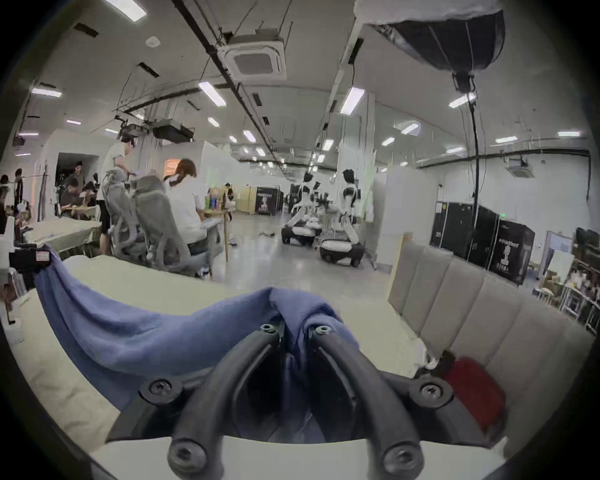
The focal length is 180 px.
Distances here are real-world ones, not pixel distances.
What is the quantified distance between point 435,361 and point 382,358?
17.7cm

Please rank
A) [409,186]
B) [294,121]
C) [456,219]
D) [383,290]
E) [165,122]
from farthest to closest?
[294,121]
[165,122]
[456,219]
[409,186]
[383,290]

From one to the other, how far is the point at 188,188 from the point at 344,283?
197.3 centimetres

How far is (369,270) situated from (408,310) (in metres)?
2.131

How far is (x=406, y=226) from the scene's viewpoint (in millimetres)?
2574

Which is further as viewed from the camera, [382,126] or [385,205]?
[382,126]

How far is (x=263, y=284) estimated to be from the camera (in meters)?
1.933

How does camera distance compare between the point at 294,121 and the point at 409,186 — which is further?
the point at 294,121

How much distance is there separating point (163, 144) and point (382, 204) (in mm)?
7458

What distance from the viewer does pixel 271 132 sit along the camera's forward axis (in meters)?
6.496

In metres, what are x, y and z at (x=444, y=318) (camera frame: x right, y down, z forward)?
(0.484, 0.263, 0.433)

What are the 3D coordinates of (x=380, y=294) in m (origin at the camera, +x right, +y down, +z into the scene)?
(0.956, 0.649, 1.921)

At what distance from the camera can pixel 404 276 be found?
2.376 feet

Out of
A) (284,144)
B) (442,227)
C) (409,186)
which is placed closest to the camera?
(409,186)

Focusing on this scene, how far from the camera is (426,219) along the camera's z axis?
8.123ft

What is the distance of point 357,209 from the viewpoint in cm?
287.8

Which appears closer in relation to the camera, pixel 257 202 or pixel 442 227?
pixel 442 227

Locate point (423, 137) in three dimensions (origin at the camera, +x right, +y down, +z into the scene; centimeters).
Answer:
(475.4, -394.7, 502.9)

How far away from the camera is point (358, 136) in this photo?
4.878 m

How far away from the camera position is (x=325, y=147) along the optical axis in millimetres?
6243

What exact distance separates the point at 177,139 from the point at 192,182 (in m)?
6.107

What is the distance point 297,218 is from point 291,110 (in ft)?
15.245

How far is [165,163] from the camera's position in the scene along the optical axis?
499.6 centimetres
